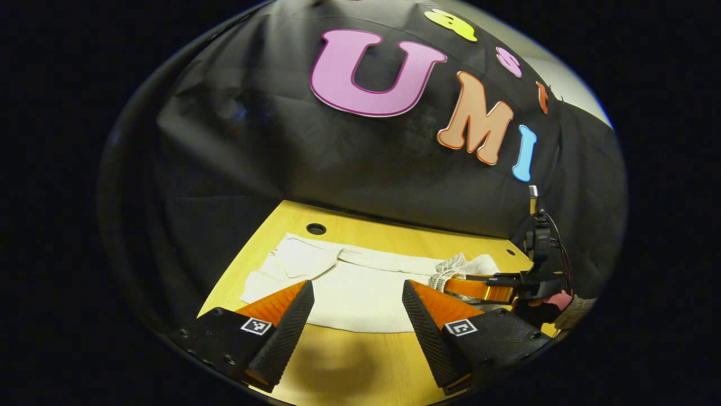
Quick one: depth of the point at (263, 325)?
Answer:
Roughly 6.4cm from the viewpoint.
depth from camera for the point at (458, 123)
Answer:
About 39.6cm from the camera.
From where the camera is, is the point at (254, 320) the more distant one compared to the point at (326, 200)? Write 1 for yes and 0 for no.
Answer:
0
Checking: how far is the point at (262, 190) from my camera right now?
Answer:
I'd say 50.2cm.
